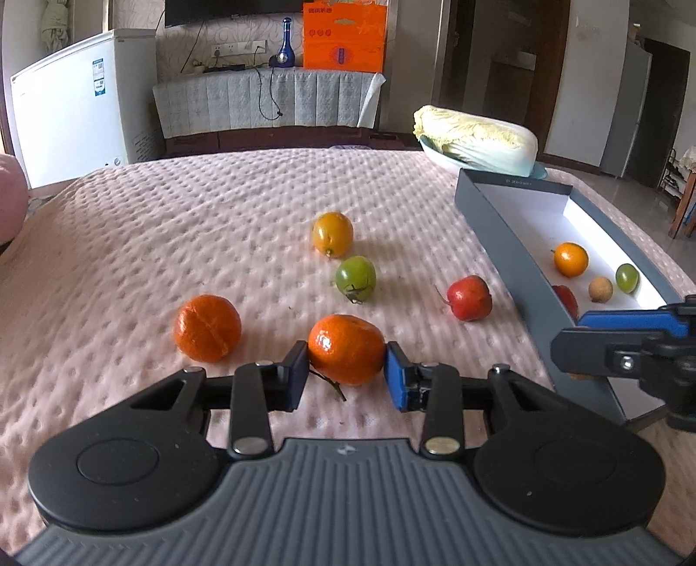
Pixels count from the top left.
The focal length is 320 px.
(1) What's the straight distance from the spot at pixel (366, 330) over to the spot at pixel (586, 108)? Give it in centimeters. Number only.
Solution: 306.6
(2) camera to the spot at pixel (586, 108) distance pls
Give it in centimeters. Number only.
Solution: 193.4
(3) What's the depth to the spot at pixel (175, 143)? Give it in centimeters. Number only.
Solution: 154.3
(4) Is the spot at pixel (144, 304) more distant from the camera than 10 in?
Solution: no
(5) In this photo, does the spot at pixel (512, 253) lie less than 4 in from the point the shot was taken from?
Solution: no
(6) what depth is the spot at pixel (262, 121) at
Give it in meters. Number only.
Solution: 1.534
